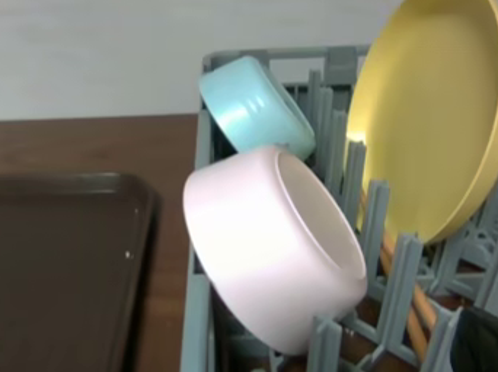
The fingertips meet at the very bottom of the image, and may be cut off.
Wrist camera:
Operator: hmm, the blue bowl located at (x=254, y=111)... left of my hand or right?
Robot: Right.
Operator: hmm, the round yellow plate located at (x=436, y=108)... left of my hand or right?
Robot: Right.
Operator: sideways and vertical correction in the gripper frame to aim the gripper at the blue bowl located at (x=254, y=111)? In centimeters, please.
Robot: Right 3.3 cm; down 3.1 cm.
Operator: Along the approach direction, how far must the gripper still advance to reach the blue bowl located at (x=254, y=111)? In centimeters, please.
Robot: Approx. 28.3 cm.
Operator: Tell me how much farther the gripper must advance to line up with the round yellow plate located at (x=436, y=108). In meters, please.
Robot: Approx. 0.249 m.
